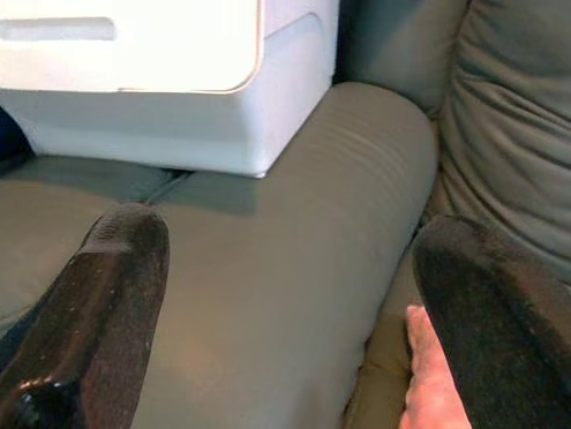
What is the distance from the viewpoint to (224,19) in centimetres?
34.6

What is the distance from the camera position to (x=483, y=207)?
64.4 cm

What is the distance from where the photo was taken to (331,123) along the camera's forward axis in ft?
1.982

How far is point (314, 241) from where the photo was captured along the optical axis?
0.452m

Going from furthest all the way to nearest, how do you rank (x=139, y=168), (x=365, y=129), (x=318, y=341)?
(x=365, y=129) → (x=139, y=168) → (x=318, y=341)

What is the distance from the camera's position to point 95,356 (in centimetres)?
6.0

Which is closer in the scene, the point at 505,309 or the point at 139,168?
the point at 505,309

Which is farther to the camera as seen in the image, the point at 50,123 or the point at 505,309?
the point at 50,123

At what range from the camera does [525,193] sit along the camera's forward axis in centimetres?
61.0

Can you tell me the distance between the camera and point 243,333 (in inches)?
14.64

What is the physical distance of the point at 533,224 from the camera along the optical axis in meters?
0.612

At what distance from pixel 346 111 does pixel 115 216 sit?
57.8 cm

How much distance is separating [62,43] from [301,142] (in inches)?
10.90

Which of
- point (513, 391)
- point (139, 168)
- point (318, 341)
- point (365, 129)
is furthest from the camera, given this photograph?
point (365, 129)

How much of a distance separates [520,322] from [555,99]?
61.0 cm

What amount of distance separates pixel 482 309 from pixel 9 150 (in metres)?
0.642

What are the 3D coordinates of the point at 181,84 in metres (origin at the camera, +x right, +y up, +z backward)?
(-0.084, 0.105, -0.371)

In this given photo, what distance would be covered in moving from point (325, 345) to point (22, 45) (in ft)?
1.260

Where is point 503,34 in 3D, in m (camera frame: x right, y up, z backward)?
(0.276, 0.229, -0.595)

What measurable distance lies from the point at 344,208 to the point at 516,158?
0.267 metres

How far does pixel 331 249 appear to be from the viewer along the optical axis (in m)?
0.458

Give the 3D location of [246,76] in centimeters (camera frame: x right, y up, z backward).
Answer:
(-3.0, 10.6, -35.4)

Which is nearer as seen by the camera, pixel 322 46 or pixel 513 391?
pixel 513 391
